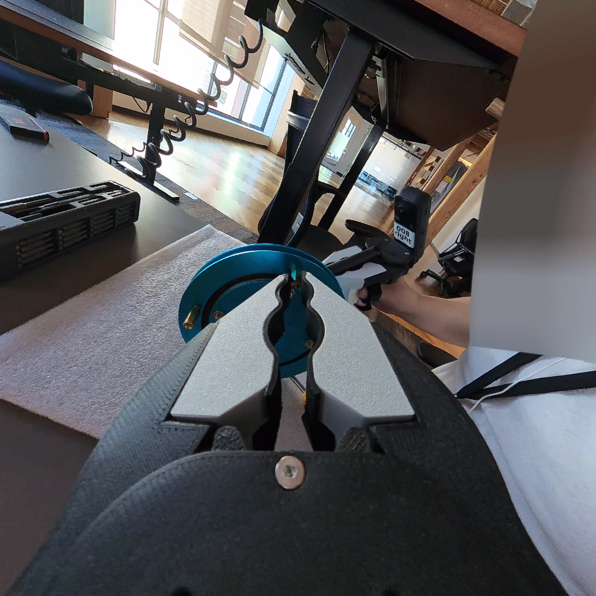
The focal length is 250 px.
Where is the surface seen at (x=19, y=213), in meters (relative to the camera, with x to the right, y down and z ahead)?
(-0.219, -0.067, 0.197)

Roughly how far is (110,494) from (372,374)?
0.067 meters

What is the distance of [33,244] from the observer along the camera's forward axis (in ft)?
0.646

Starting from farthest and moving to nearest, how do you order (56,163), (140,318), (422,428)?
(56,163)
(140,318)
(422,428)

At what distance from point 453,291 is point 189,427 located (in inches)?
159.21

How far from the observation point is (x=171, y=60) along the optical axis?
139.13 inches

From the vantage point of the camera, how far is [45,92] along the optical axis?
1.264m

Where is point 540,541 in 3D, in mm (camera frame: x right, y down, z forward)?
(188, 189, 194)

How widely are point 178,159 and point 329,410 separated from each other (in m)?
3.448

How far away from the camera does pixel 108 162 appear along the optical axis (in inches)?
77.34

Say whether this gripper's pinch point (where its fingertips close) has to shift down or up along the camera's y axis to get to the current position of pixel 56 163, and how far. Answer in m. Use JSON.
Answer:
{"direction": "up", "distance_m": 0.173}

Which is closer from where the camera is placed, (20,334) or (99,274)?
(20,334)

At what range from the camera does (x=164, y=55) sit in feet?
11.217

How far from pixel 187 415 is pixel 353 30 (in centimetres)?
77.3

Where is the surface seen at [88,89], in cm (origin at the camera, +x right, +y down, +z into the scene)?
(-129.5, -129.1, 154.6)

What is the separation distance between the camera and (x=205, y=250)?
1.113 ft

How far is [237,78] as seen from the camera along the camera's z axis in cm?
469.0

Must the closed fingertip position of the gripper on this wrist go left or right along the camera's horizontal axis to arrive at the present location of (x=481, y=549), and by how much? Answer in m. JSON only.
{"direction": "right", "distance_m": 0.031}

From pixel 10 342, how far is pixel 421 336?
240.0 cm

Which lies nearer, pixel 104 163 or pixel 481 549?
pixel 481 549

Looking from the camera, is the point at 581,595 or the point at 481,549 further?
the point at 581,595

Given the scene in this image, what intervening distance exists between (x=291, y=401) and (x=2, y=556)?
16.3 cm

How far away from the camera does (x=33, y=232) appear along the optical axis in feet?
0.633

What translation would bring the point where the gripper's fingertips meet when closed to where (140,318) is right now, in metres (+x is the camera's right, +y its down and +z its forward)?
(-0.133, 0.032, 0.060)

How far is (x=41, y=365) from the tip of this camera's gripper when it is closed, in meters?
0.169

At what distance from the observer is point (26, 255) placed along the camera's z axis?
0.636ft

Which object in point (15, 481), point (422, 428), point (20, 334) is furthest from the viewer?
point (20, 334)
